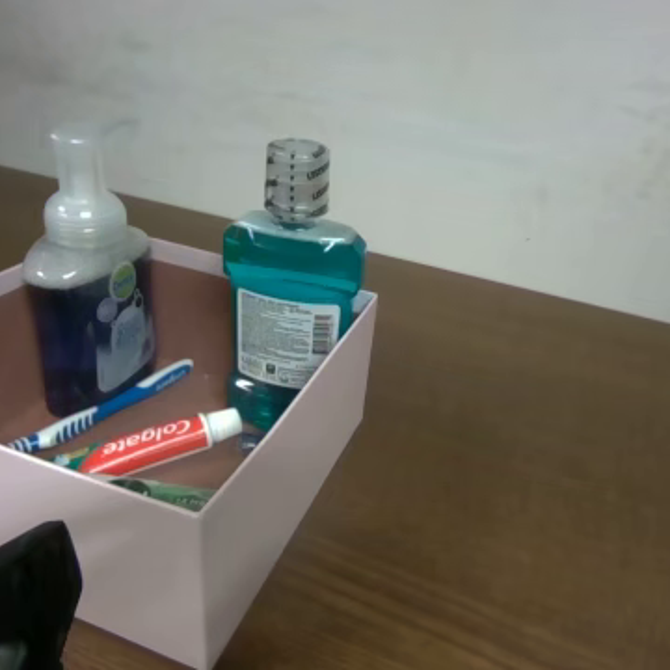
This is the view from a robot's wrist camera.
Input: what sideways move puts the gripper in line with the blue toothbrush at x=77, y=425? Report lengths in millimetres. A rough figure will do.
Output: left by 172
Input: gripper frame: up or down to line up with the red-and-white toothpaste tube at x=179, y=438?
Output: down
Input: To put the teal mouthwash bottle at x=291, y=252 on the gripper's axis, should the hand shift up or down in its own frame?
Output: down
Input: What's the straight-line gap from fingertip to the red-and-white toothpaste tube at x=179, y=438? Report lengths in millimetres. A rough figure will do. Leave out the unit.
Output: 270
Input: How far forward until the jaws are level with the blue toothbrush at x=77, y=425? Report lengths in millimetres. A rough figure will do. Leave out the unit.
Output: 227
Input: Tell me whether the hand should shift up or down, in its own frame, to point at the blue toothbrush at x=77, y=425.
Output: down
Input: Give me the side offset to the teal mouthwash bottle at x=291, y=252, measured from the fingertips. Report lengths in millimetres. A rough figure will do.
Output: left by 41
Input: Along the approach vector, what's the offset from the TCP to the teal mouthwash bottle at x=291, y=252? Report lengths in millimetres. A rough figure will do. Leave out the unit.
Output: 232
